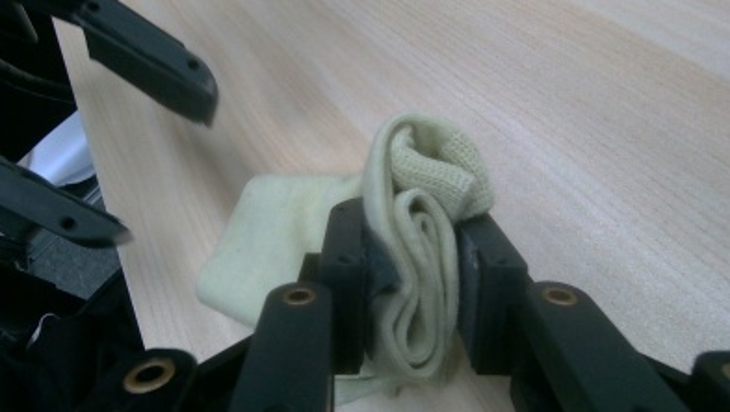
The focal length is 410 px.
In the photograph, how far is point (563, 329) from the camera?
5.7 cm

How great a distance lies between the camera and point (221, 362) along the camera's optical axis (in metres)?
0.062

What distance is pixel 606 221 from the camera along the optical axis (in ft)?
0.342

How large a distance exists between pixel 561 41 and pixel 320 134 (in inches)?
3.47

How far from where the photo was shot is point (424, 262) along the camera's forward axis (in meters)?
0.081

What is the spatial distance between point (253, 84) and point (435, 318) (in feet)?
0.463

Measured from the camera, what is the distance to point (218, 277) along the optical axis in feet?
0.334

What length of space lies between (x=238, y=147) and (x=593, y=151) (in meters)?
0.130

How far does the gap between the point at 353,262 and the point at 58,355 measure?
0.269 metres

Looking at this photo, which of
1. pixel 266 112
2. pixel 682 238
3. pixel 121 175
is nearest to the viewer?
pixel 682 238

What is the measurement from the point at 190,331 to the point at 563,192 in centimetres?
12.9

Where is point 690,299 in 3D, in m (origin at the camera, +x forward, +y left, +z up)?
(0.091, -0.074, -0.021)

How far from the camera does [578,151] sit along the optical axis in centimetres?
11.4

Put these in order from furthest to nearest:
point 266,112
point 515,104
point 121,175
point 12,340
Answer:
point 12,340
point 121,175
point 266,112
point 515,104

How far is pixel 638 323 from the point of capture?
0.093 metres

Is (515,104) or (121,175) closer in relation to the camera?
(515,104)

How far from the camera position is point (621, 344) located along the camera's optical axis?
0.054 meters

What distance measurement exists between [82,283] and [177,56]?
1260mm

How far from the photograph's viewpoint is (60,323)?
0.267 m

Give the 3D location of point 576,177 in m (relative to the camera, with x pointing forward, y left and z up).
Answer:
(0.112, -0.059, 0.008)

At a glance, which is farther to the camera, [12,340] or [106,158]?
[12,340]

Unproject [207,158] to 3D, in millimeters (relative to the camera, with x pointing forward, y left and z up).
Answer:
(173, 68, 20)

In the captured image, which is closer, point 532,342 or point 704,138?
point 532,342
